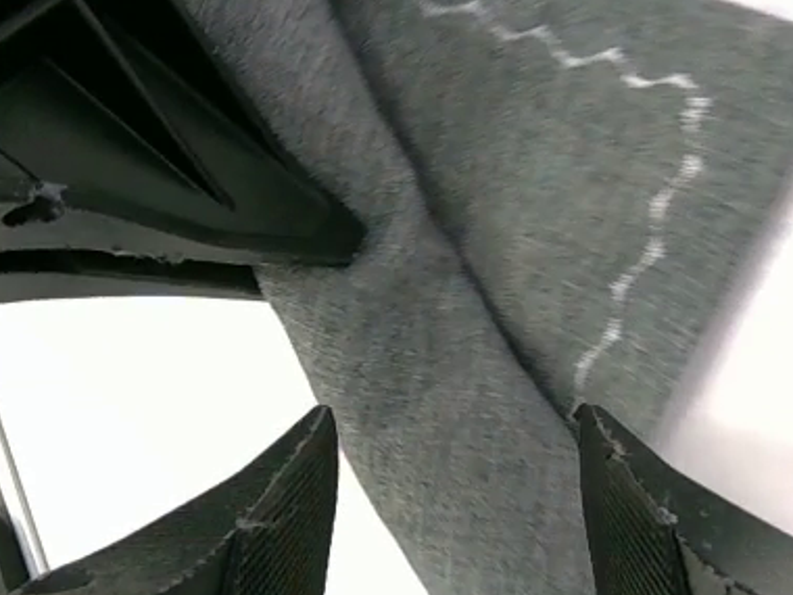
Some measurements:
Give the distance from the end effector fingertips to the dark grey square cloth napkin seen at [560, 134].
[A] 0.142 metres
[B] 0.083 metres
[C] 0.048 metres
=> [B] 0.083 metres
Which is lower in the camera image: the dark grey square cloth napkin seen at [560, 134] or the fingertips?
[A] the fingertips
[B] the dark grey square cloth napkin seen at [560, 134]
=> [A] the fingertips
